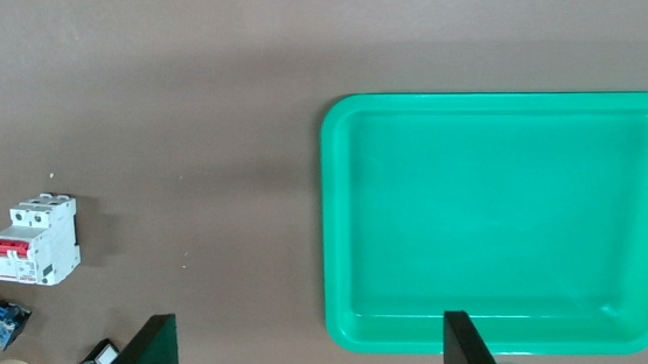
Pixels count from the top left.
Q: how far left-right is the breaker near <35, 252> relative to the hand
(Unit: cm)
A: left by 26
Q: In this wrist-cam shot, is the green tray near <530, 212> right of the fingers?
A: Yes
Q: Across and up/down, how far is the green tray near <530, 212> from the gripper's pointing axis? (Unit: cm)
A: right by 20, then down by 3
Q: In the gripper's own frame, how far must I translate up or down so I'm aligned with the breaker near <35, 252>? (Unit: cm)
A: down by 5
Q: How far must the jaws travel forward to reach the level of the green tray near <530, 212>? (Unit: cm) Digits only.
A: 27
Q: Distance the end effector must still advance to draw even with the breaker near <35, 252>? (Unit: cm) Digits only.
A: 23
